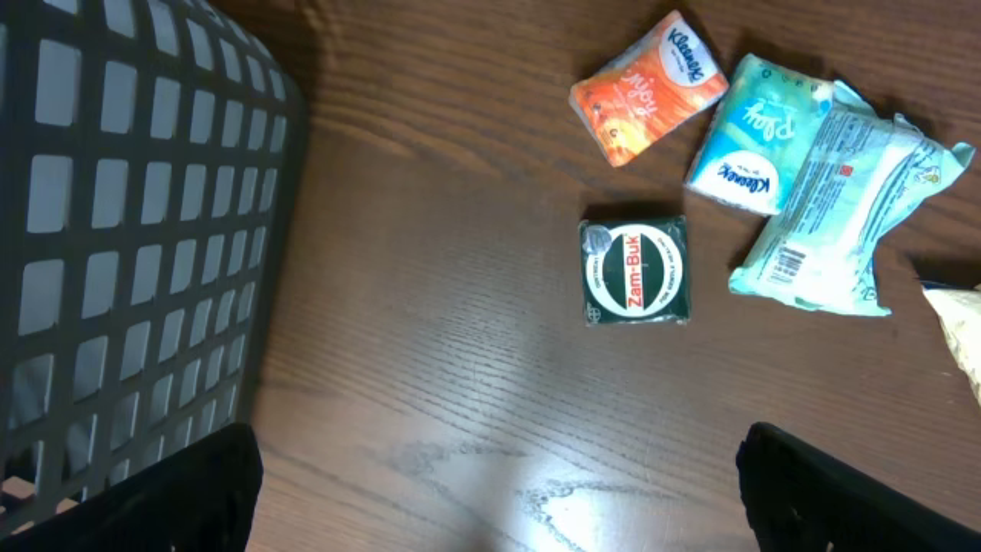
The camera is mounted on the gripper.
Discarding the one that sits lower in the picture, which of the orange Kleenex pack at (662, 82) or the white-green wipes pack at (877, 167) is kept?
The orange Kleenex pack
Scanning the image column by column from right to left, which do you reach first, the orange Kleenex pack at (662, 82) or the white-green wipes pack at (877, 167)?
The white-green wipes pack
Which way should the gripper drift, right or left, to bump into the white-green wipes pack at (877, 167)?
Right
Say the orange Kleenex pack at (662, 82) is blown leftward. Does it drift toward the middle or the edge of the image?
The middle
